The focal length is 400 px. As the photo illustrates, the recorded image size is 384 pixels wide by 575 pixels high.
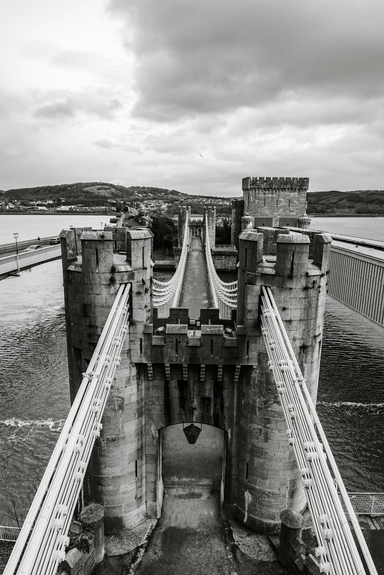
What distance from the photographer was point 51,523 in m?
5.14

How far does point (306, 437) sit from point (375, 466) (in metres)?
13.6

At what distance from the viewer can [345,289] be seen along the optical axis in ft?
83.8

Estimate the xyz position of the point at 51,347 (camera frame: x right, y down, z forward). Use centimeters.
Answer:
(-1044, 447, 2988)

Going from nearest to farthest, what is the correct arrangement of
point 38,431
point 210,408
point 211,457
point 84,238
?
1. point 84,238
2. point 210,408
3. point 211,457
4. point 38,431

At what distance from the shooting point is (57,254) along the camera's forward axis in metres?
44.2

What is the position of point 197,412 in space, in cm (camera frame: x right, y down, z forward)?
(16, 358, 1148)

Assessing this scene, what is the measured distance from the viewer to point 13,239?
7981 centimetres

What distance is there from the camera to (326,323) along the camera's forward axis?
117ft

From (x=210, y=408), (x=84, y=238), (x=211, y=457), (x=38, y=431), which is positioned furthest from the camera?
(x=38, y=431)

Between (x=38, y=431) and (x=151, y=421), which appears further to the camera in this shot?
(x=38, y=431)

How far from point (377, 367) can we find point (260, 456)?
1850cm

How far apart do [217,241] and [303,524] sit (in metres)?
64.0

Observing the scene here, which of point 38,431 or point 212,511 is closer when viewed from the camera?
point 212,511

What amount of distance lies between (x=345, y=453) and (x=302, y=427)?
44.5 ft

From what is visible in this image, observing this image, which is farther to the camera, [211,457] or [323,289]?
[211,457]

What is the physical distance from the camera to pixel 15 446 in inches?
744

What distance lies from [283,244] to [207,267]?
26392mm

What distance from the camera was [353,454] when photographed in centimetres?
1822

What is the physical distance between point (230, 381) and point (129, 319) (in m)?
3.33

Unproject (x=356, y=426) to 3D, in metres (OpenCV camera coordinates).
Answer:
(8.29, 7.00, 20.23)

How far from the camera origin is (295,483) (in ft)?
36.2

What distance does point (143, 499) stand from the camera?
37.7 feet
